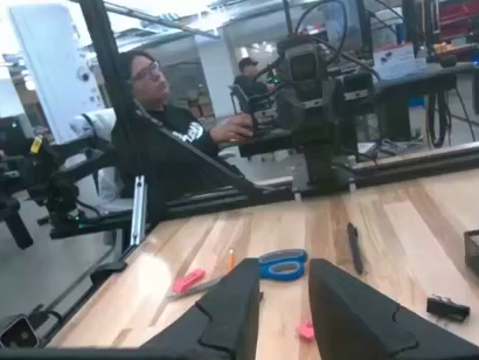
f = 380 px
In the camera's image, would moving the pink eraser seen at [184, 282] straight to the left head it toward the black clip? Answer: no
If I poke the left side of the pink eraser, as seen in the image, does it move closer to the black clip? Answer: yes
